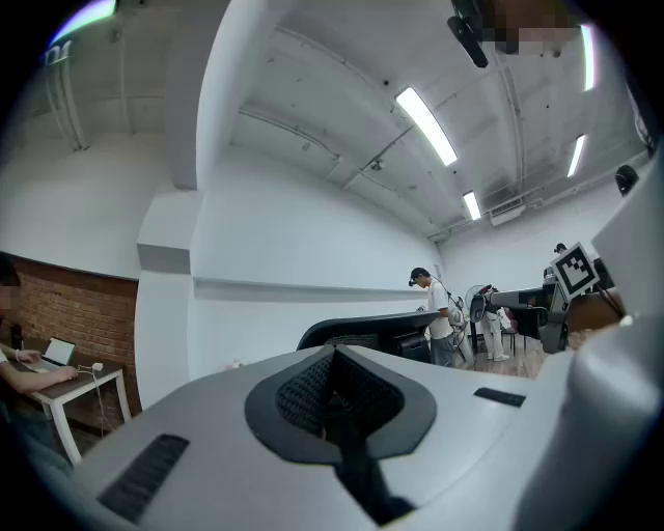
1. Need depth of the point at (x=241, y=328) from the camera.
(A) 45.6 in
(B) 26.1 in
(A)
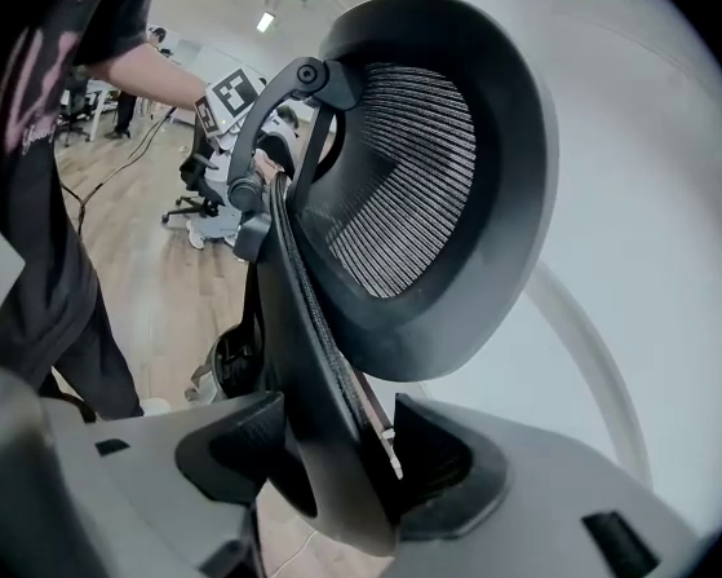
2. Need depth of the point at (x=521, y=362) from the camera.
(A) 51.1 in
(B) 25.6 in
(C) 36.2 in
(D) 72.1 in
(C)
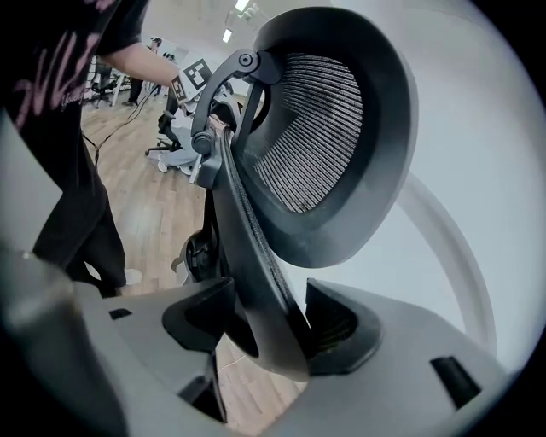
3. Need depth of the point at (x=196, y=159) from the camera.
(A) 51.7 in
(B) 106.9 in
(A)
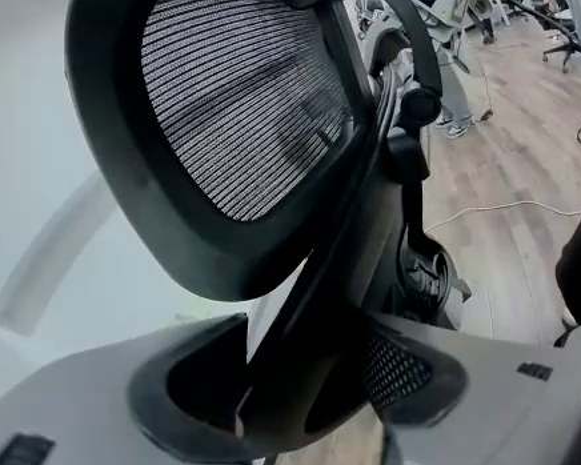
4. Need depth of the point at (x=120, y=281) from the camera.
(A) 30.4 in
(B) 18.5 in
(A)
